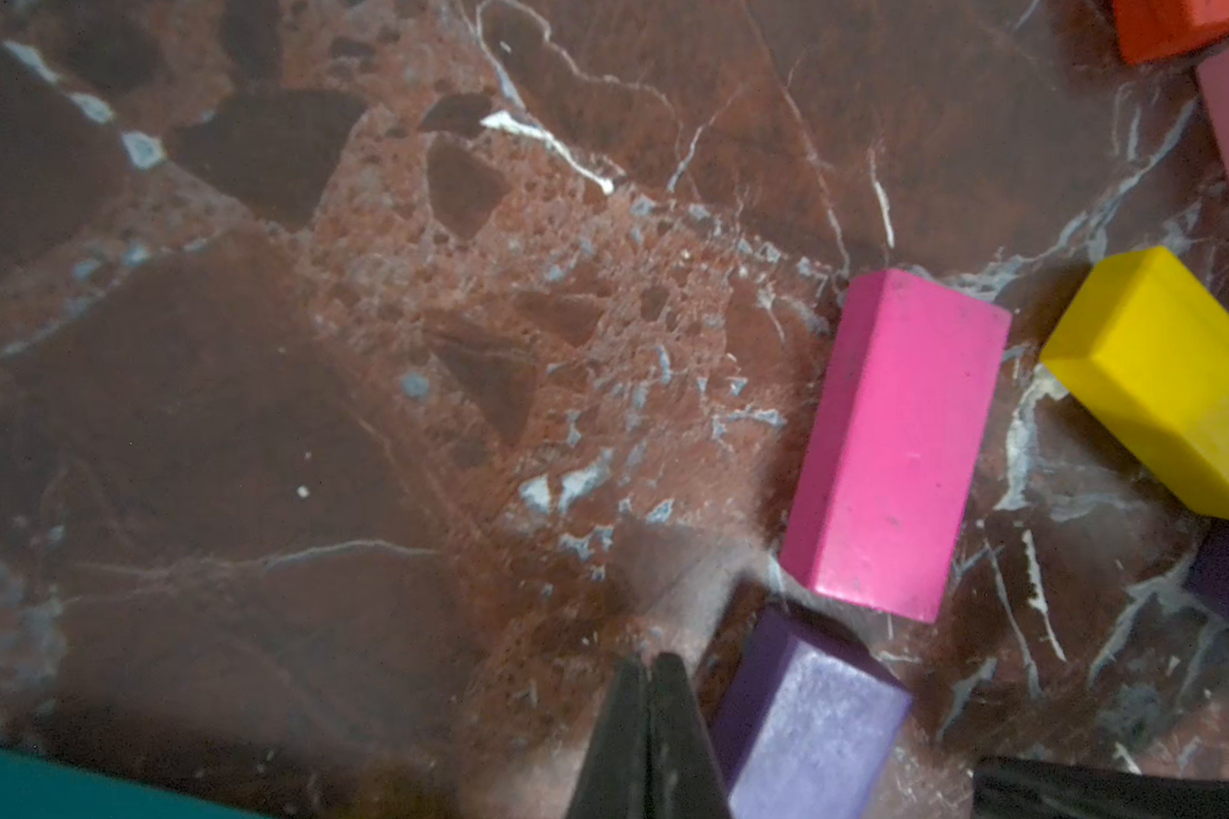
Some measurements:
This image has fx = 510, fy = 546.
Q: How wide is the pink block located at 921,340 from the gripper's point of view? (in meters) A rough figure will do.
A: ~0.03 m
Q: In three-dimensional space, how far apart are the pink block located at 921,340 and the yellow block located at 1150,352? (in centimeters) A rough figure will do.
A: ~5 cm
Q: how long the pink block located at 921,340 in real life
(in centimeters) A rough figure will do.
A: ~6 cm
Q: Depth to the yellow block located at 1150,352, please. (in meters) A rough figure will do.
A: ~0.11 m
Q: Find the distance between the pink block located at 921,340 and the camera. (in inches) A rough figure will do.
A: ~4 in
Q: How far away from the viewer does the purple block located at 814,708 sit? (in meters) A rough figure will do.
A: ~0.10 m
